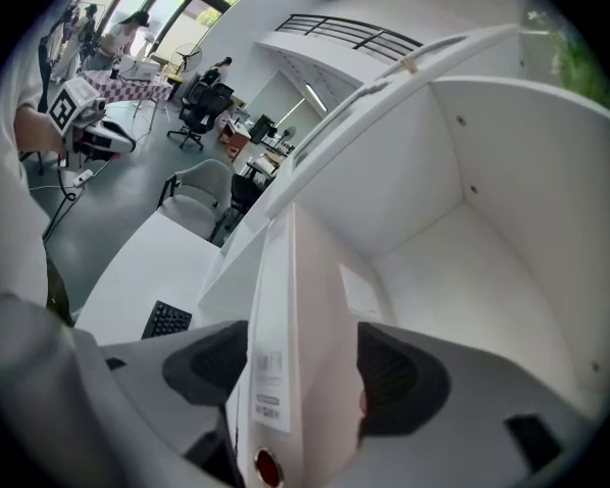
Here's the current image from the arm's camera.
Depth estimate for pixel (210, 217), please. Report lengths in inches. 44.4
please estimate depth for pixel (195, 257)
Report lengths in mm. 574
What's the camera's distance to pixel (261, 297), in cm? 13.4
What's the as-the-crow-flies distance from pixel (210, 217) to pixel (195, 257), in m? 0.684
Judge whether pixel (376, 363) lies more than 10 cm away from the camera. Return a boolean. False
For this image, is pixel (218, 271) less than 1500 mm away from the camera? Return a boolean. True
